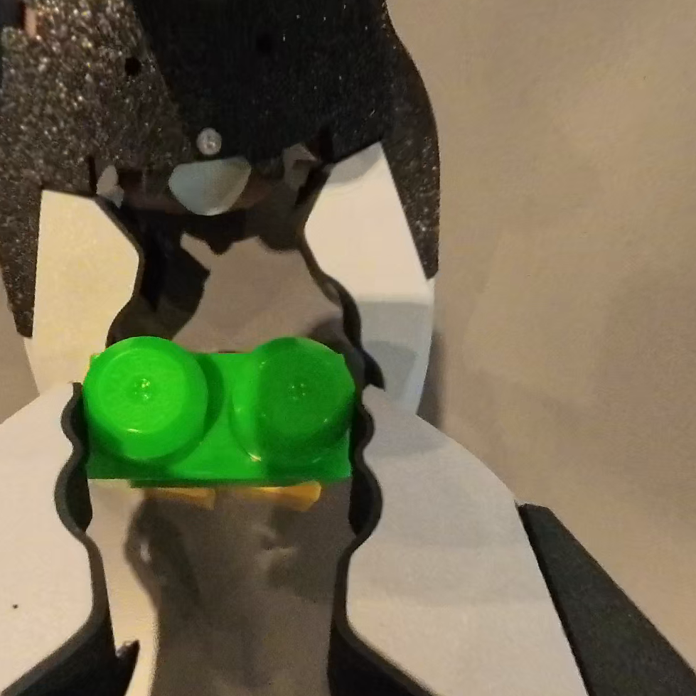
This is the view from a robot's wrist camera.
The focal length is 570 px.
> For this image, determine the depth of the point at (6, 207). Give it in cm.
approximately 13.6 centimetres
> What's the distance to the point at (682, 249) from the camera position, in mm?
approximately 254 millimetres
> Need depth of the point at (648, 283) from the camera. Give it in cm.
approximately 24.7 centimetres
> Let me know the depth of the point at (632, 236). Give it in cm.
approximately 25.3 centimetres
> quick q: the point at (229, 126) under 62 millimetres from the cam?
no
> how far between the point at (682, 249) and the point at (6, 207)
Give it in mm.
approximately 236 millimetres
